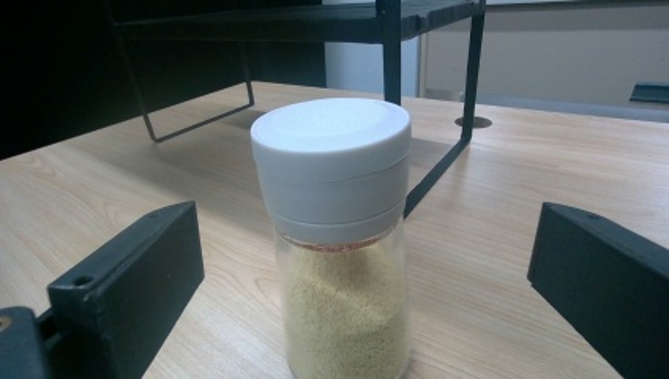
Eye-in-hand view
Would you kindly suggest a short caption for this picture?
Lidded jar between gripper jaws
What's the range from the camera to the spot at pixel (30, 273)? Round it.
28 cm
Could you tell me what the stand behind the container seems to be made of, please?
Dark, probably painted metal
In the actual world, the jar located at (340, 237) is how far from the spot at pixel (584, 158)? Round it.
40 cm
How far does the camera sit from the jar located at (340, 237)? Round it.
12 cm
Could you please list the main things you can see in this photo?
A clear container of yellowish granules with a white lid, a dark-framed stand, two black gripper jaws and a light wood-look table.
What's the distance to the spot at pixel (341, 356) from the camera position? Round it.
15 cm
